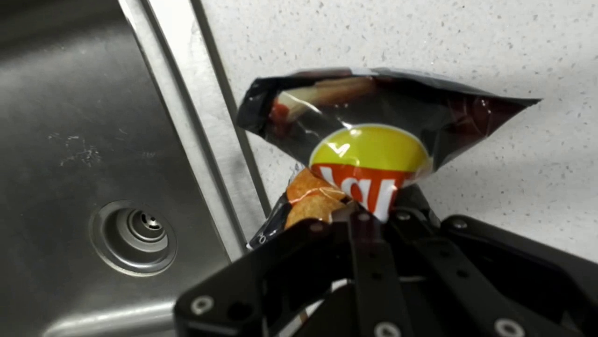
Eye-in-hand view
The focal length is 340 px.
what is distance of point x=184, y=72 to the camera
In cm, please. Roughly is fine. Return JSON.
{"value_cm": 23}
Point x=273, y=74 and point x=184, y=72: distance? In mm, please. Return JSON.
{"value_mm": 60}
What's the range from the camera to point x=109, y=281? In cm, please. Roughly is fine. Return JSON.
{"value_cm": 48}
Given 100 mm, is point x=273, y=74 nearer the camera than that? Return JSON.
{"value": false}
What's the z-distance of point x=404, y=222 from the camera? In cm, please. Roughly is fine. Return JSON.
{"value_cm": 12}
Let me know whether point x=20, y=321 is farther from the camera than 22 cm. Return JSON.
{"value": true}
